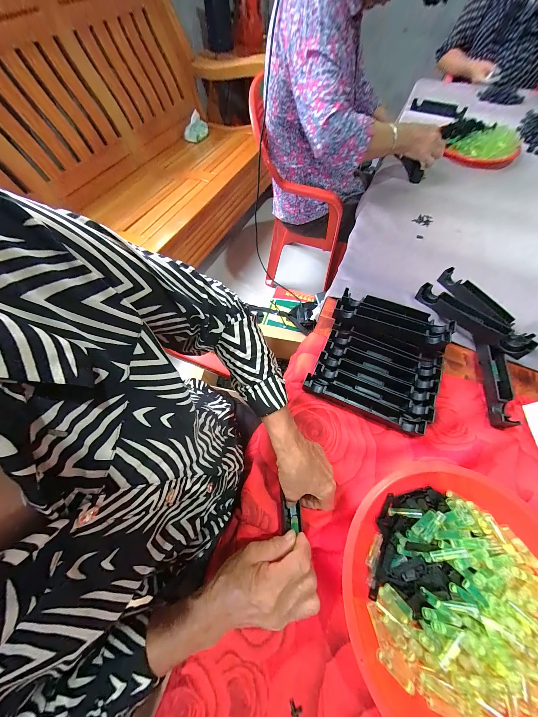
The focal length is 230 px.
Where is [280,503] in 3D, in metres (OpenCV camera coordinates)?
(0.017, 0.210, 0.332)

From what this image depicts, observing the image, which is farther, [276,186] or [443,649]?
[276,186]

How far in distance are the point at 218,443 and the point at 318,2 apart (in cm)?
87.1

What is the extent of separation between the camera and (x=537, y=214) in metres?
0.609

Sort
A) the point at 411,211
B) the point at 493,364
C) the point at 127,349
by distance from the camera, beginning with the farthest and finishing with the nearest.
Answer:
the point at 411,211
the point at 493,364
the point at 127,349

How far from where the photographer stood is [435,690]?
0.231m

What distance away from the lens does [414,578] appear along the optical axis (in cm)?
28.0

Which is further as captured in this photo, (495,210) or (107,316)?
(495,210)

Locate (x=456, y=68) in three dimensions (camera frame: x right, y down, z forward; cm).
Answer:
(94.2, -145.7, 114.7)

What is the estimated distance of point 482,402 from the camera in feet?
1.277

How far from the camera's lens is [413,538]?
0.293 m

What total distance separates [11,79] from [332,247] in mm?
1332

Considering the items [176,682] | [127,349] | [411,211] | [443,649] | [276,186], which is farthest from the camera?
[276,186]

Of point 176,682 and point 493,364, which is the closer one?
point 176,682

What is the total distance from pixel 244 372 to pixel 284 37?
87.4 centimetres

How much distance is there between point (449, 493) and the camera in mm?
304

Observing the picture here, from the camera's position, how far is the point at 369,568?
28.7cm

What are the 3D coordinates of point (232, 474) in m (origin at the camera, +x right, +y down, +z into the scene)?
(-0.061, 0.194, 0.383)

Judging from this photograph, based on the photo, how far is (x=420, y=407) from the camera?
0.374m

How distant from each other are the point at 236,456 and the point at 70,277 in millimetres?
351

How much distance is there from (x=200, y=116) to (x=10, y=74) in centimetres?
99.7

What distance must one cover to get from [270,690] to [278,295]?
41.19 inches

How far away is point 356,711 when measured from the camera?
25.1cm
